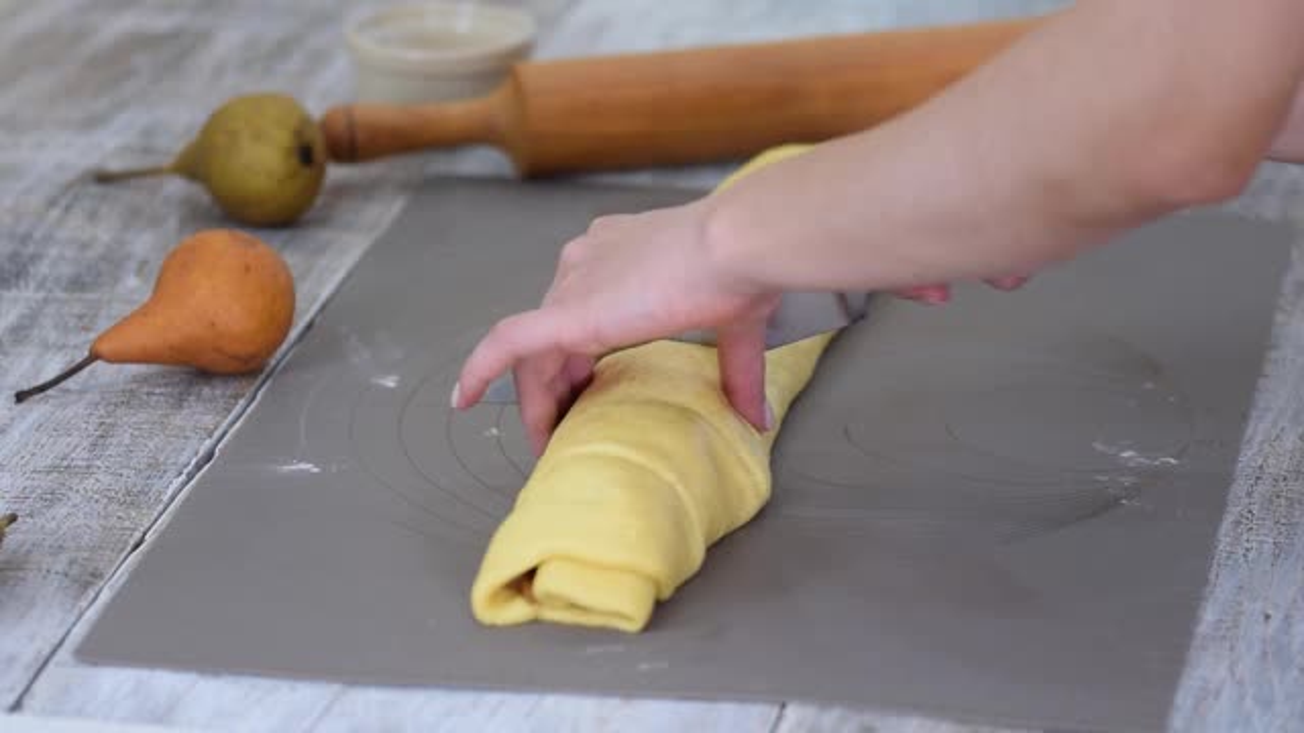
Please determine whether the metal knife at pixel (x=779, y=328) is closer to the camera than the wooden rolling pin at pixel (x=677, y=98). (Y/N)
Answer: Y
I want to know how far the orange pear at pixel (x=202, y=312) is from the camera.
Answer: 131 cm
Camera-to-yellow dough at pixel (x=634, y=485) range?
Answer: 115 cm
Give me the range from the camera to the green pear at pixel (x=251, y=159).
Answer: 148 cm
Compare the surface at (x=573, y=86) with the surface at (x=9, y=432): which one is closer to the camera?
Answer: the surface at (x=9, y=432)
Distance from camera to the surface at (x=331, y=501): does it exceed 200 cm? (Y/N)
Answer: N
